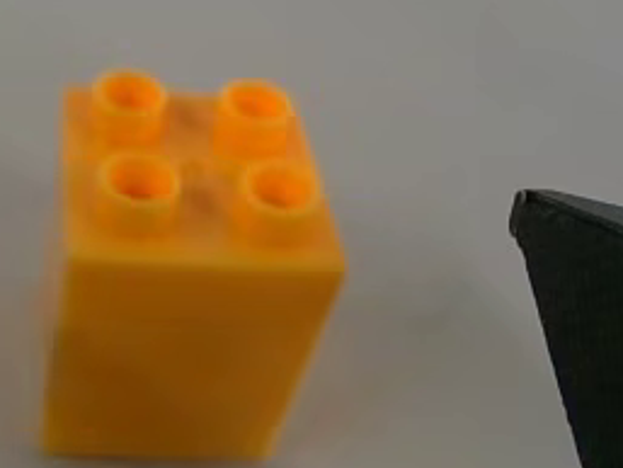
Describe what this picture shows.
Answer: A slightly blurry yellow-orange toy building brick stands on a plain grey surface, with a dark gripper finger coming in at the right edge.
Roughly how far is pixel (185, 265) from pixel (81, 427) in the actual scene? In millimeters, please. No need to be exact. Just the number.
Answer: 31
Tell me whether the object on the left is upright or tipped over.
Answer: Upright
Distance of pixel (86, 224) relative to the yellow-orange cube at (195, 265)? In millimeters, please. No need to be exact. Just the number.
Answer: 13
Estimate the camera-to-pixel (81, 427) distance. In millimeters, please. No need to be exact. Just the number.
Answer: 120
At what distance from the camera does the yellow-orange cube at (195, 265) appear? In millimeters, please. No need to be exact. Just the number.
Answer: 104
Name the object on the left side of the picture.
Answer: It is a yellow-orange toy building brick with four round studs on top.
